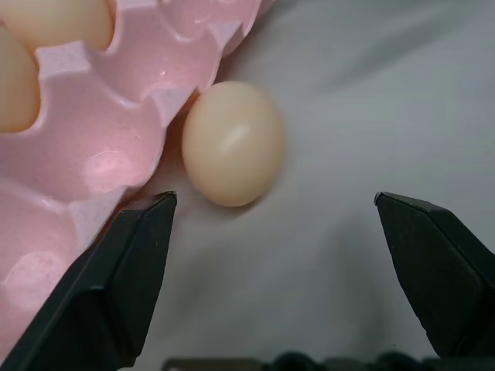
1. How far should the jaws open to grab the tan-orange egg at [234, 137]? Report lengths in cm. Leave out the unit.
3.9
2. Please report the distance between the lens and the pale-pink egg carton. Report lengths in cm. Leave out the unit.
11.3
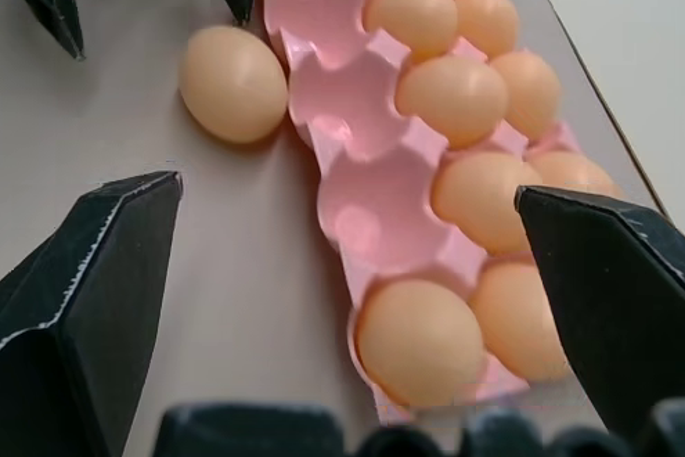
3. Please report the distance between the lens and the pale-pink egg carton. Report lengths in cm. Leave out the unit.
19.7
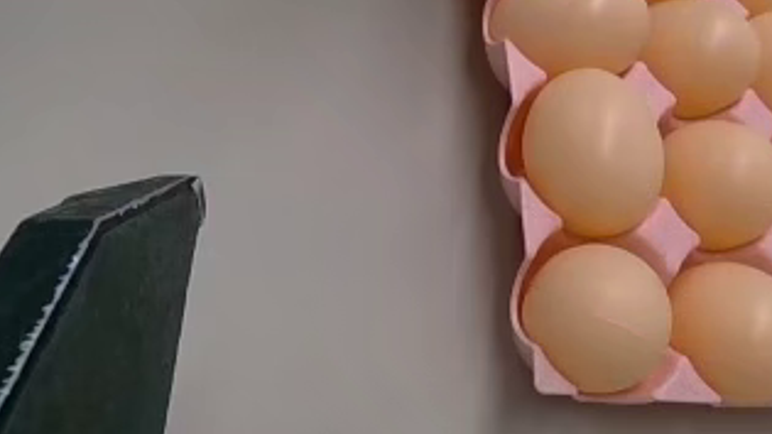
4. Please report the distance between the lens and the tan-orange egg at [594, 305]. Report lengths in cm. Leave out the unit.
23.7
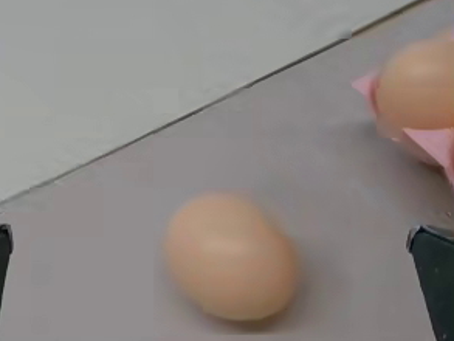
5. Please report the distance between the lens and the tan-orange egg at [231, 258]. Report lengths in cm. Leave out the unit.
17.7
